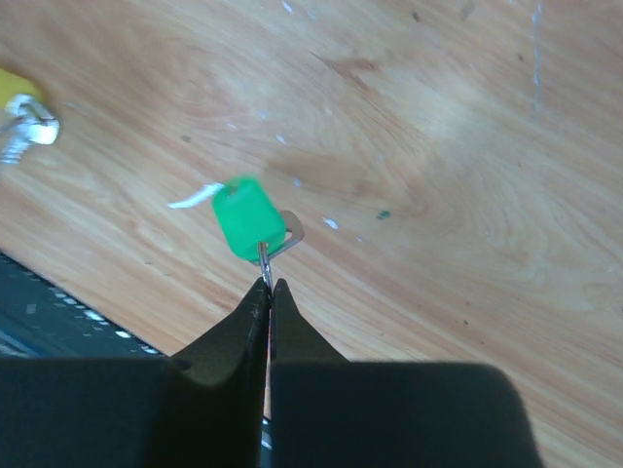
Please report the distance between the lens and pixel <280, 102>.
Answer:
18.7 cm
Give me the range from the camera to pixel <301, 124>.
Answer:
18.9 cm
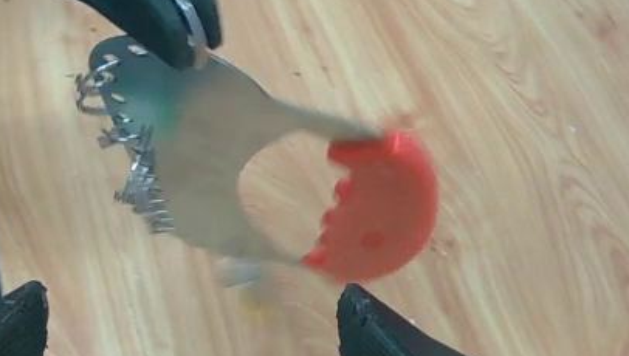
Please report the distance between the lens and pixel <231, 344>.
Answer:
39.2 cm
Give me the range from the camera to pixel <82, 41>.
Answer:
48.4 cm
